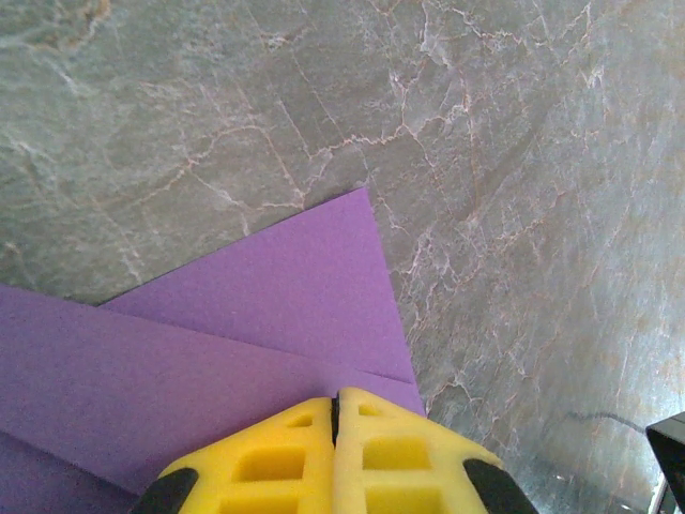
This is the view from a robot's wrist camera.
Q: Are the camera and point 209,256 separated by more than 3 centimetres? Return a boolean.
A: True
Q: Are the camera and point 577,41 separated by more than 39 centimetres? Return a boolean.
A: False
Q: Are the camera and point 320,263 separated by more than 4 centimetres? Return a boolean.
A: True
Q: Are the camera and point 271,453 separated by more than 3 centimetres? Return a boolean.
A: True
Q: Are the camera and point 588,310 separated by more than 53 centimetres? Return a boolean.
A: False
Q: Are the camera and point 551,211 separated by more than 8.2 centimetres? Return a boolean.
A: True
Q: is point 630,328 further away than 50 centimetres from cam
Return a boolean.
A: False
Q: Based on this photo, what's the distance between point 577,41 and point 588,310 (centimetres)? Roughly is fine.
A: 13 centimetres.
